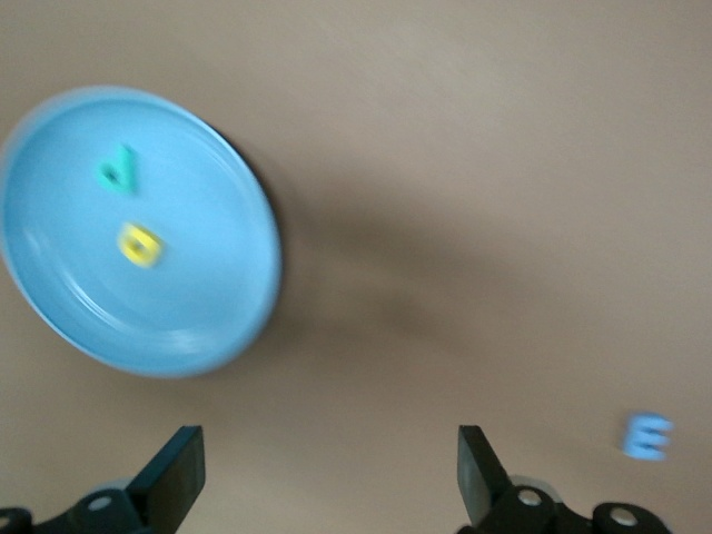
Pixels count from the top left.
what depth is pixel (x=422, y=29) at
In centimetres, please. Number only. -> 26.2
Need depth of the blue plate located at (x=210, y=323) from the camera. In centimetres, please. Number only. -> 32.3
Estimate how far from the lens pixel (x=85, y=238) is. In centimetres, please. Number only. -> 31.4
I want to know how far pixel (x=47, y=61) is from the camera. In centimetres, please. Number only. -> 28.7
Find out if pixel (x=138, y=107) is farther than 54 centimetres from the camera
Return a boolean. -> False
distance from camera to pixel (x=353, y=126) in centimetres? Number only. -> 28.2
